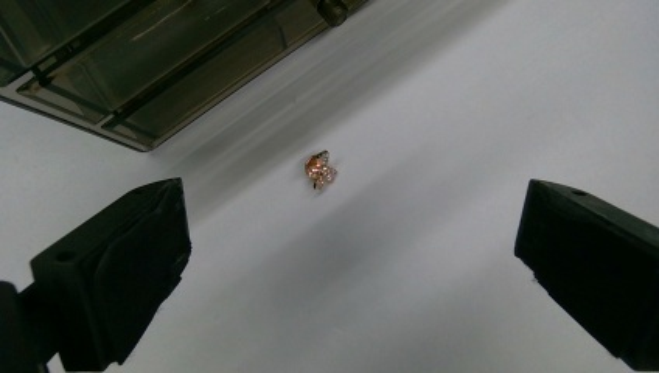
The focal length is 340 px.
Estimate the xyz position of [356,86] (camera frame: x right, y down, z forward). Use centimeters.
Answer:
(1.3, -4.9, 16.4)

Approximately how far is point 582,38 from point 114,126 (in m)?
0.21

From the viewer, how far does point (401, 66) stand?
0.539ft

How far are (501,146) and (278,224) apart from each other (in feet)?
0.37

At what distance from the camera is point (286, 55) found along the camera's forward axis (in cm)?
16.4

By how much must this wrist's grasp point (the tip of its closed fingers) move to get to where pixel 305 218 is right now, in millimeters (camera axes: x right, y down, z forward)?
(-21, 13, 47)

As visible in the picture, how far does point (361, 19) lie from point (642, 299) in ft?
0.50

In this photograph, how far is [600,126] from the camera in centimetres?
16.1

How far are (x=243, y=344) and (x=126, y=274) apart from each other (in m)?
0.10

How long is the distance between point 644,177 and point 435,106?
0.340 feet

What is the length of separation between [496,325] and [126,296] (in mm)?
152

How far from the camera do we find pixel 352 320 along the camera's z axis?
154mm

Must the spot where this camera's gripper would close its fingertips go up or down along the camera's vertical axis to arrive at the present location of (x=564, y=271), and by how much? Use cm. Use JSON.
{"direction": "down", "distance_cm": 1.8}

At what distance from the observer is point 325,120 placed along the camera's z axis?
0.16m

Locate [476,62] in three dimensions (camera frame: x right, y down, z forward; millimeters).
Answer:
(72, -61, 164)

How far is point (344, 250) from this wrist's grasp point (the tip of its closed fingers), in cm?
5.3

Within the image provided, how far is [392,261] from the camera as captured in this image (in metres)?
0.16

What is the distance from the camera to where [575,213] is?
0.07m

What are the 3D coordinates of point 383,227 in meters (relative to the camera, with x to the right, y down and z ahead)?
(0.025, 0.019, 0.158)

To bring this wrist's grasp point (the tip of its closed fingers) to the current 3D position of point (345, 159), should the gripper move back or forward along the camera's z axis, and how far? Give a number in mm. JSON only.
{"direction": "forward", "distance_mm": 49}

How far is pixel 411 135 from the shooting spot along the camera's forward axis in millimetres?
161

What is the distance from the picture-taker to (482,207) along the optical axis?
15.8cm
